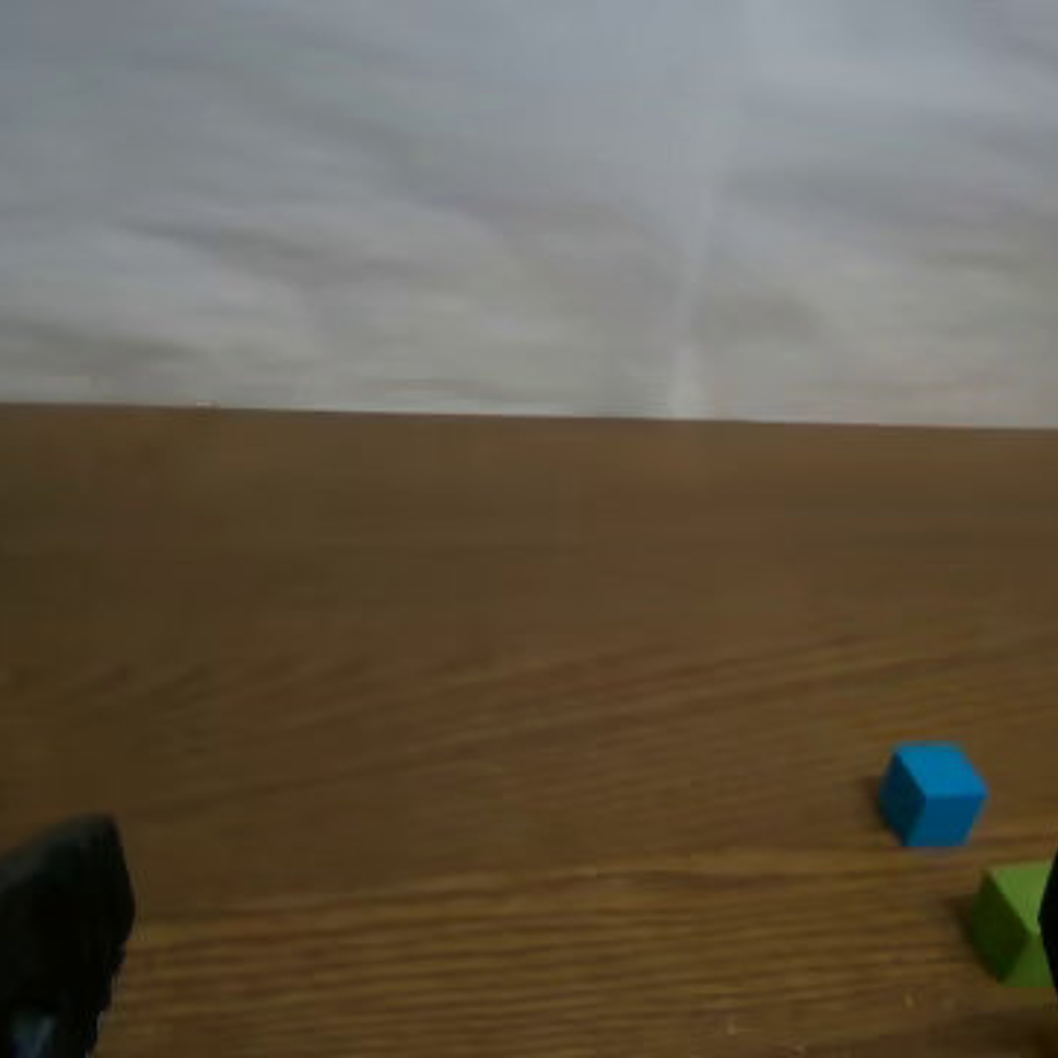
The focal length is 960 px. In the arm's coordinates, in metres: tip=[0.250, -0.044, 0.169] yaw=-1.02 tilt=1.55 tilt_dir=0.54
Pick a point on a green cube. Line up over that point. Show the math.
Green cube: at (1003, 921)
Spot straight below the gripper: below the picture
Offset right in the picture ≈ 0.152 m
Offset up in the picture ≈ 0.152 m
Picture right, in the arm's axes = (cos(yaw), sin(yaw)) = (cos(-1.02), sin(-1.02)) = (0.523, -0.852)
Picture up, in the arm's axes = (-sin(yaw), cos(yaw)) = (0.852, 0.523)
Move = offset right × picture right + offset up × picture up = 0.152 × (0.523, -0.852) + 0.152 × (0.852, 0.523) = (0.209, -0.050) m
New position = tip + move = (0.250, -0.044) + (0.209, -0.050) = (0.459, -0.094) m
Distance to move = √(0.209² + (-0.050)²) = 0.215 m
Lined up already (within 0.02 m)? 0.215 ≥ 0.02, so no
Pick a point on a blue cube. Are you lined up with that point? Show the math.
Blue cube: at (933, 794)
Spot straight below the gripper: below the picture
Offset right in the picture ≈ 0.139 m
Offset up in the picture ≈ 0.199 m
Picture right, in the arm's axes = (cos(yaw), sin(yaw)) = (cos(-1.02), sin(-1.02)) = (0.523, -0.852)
Picture up, in the arm's axes = (-sin(yaw), cos(yaw)) = (0.852, 0.523)
Move = offset right × picture right + offset up × picture up = 0.139 × (0.523, -0.852) + 0.199 × (0.852, 0.523) = (0.242, -0.014) m
New position = tip + move = (0.250, -0.044) + (0.242, -0.014) = (0.492, -0.058) m
Distance to move = √(0.242² + (-0.014)²) = 0.242 m
Lined up (within 0.02 m)? 0.242 ≥ 0.02, so no
